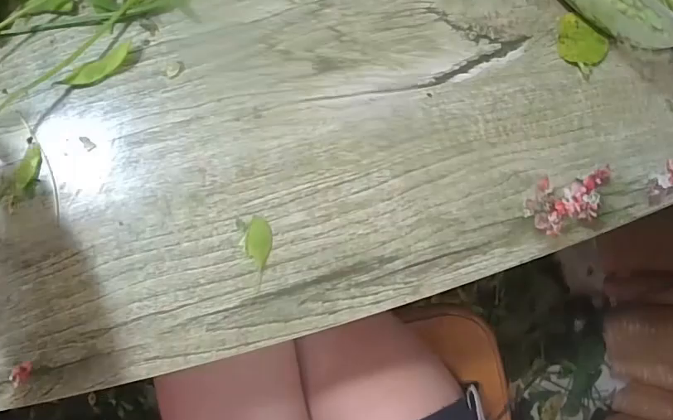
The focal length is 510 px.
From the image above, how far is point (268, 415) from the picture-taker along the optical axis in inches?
16.42

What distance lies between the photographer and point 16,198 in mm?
261

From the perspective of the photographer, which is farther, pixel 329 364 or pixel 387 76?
pixel 329 364

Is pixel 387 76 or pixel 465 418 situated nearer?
pixel 387 76

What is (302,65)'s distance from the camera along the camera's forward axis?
29.3cm

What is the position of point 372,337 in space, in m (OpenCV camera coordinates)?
(0.035, 0.119, 0.468)

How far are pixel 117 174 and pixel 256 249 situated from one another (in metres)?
0.09

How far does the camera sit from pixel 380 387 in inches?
17.62

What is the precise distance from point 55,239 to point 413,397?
0.34 meters

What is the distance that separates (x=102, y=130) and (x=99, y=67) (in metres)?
0.04

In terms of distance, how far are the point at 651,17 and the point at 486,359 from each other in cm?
44.4

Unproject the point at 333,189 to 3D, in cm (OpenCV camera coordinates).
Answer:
(-0.2, -1.1, 28.5)

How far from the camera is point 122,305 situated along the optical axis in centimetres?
26.4

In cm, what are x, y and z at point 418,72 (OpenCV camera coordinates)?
(5.1, -8.3, 30.0)

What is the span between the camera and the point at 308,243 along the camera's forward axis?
11.01 inches

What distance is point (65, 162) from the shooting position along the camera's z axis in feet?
0.88

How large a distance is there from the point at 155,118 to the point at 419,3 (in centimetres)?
18.0

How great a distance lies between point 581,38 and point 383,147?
17.4cm

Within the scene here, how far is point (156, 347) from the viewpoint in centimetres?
26.3

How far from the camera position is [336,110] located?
29.1cm
